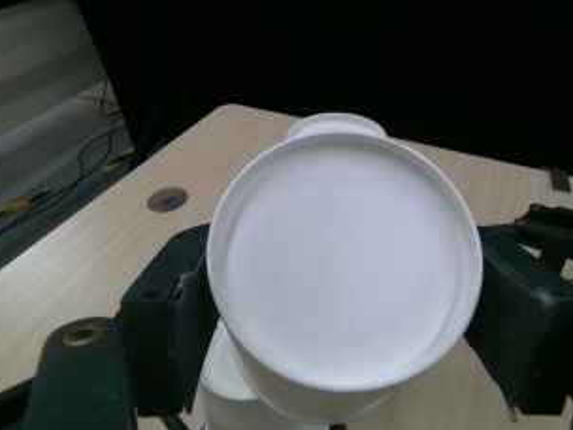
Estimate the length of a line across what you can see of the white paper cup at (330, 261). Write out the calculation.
True size ≈ 5.1 cm
Edge pixels: (249, 165), (423, 370)
Size in pixels = √((423 − 249)² + (370 − 165)²) = 269 px
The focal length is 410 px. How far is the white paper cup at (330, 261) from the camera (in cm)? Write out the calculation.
Distance = focal length × true size / size in pixels = 410 × 5.1 / 269 = 7.8 cm
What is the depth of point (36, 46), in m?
1.54
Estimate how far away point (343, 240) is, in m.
0.08
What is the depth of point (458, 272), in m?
0.08
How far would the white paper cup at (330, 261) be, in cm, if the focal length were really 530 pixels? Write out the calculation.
Distance = focal length × true size / size in pixels = 530 × 5.1 / 269 = 10.0 cm
